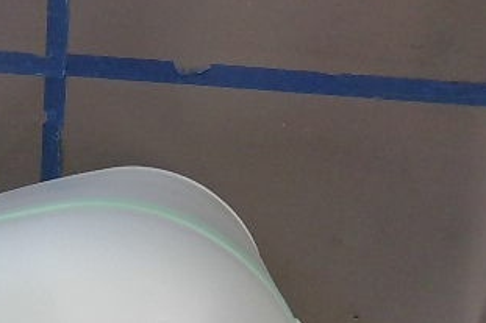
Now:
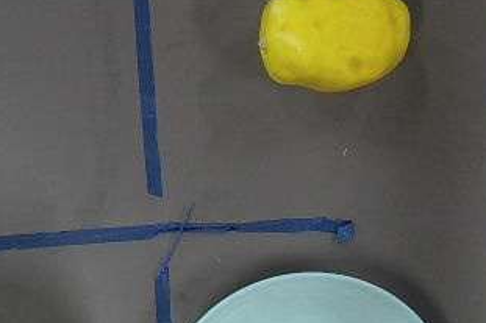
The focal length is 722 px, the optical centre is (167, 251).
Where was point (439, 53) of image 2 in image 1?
out of view
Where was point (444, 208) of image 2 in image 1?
out of view
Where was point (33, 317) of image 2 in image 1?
[379, 203]
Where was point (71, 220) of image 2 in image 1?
[470, 67]
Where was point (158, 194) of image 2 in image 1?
out of view
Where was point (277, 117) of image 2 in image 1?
out of view
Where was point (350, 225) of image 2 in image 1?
out of view
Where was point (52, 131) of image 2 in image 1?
out of view
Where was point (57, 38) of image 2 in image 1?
out of view
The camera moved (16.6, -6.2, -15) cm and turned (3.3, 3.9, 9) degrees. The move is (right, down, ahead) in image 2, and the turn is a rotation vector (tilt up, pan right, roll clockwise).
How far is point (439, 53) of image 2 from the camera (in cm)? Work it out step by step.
Match in image 1: out of view, so can't triangulate
Estimated depth ≈ 47.5 cm
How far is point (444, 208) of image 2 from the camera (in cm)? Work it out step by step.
Match in image 1: out of view, so can't triangulate
Estimated depth ≈ 49.3 cm
